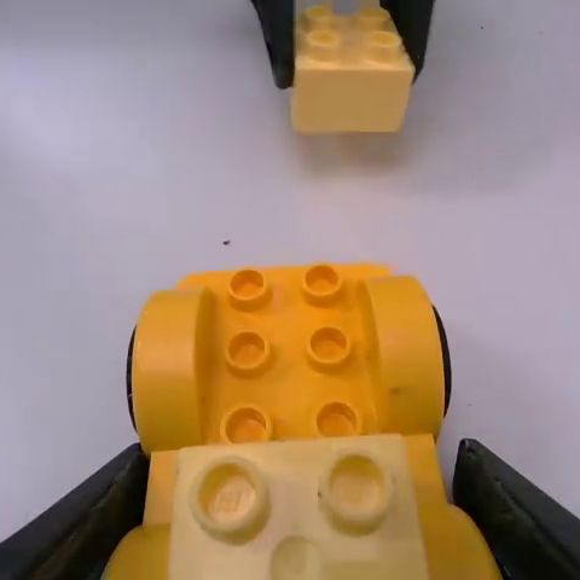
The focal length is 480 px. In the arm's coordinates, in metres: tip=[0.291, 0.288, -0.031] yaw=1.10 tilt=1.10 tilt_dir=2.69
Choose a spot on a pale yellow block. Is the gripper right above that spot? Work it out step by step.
Pale yellow block: at (352, 100)
Going straight down, the gripper lands at: (307, 469)
Gap right in the image ≈ 0.014 m
Gap up in the image ≈ 0.094 m
Image right, in the arm's axes = (cos(yaw), sin(yaw)) = (cos(1.10), sin(1.10)) = (0.454, 0.891)
Image up, in the arm's axes = (-sin(yaw), cos(yaw)) = (-0.891, 0.454)
Move = gap right × image right + gap up × image up = 0.014 × (0.454, 0.891) + 0.094 × (-0.891, 0.454) = (-0.077, 0.055) m
New position = tip + move = (0.291, 0.288) + (-0.077, 0.055) = (0.214, 0.343) m
Length of the move = √((-0.077)² + 0.055²) = 0.095 m
Lined up (within 0.02 m)? 0.095 ≥ 0.02, so no
